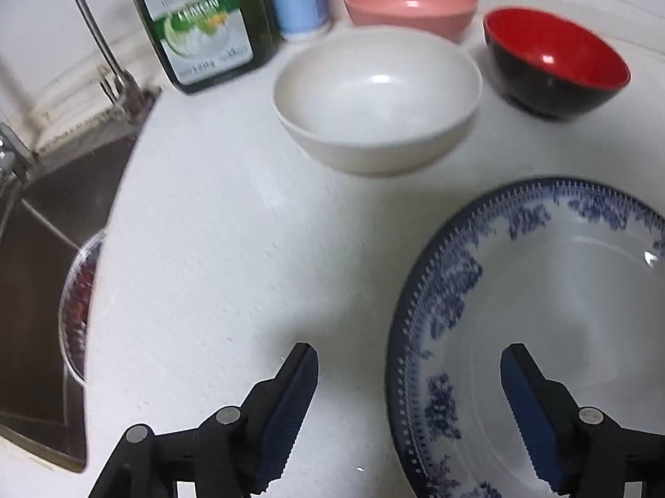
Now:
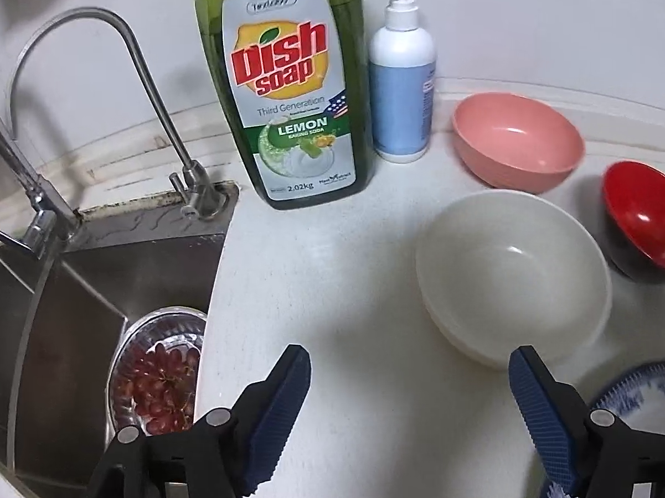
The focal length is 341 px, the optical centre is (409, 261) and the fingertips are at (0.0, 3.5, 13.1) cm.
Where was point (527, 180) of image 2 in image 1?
[409, 26]
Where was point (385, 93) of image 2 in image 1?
out of view
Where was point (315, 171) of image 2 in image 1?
[214, 49]
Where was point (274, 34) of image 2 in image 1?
out of view
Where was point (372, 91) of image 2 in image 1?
out of view
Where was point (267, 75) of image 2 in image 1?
out of view
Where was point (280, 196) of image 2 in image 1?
[188, 79]
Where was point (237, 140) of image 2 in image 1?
[148, 34]
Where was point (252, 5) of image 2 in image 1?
out of view
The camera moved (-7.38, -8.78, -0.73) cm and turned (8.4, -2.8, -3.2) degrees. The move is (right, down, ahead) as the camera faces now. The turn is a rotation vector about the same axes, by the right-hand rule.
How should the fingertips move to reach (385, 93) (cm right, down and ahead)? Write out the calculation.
Match in image 1: out of view, so can't triangulate
Estimated depth ≈ 25.7 cm
Right of the camera ≈ -2.0 cm
Down from the camera ≈ -13.8 cm
From the fingertips = (right, down, depth) - fingertips = (-2.0, -13.8, 25.7) - (0.0, 3.5, 13.1) = (-2.0, -17.3, 12.6) cm
Would the fingertips close on that exact spot? no
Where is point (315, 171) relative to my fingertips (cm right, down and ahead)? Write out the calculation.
Match in image 1: (214, 49)
Lens distortion: too large to triangulate
Estimated depth ≈ 25.8 cm
Right of the camera ≈ -7.5 cm
Down from the camera ≈ -7.1 cm
From the fingertips = (right, down, depth) - fingertips = (-7.5, -7.1, 25.8) - (0.0, 3.5, 13.1) = (-7.5, -10.6, 12.7) cm
Would the fingertips close on that exact spot? no
